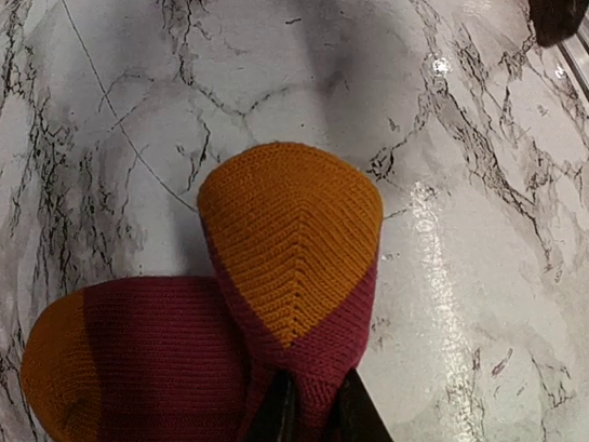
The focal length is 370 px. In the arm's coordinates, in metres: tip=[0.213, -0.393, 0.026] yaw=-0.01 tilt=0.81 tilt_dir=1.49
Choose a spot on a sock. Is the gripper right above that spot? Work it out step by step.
Sock: at (291, 216)
Spot straight below the gripper: (317, 382)
Error right in the image ≈ -0.006 m
Error up in the image ≈ 0.041 m
Image right, in the arm's axes = (cos(yaw), sin(yaw)) = (cos(-0.01), sin(-0.01)) = (1.000, -0.010)
Image up, in the arm's axes = (-sin(yaw), cos(yaw)) = (0.010, 1.000)
Move = error right × image right + error up × image up = -0.006 × (1.000, -0.010) + 0.041 × (0.010, 1.000) = (-0.006, 0.041) m
New position = tip + move = (0.213, -0.393) + (-0.006, 0.041) = (0.207, -0.352) m
Length of the move = √((-0.006)² + 0.041²) = 0.041 m
Lined up (within 0.02 m)? 0.041 ≥ 0.02, so no
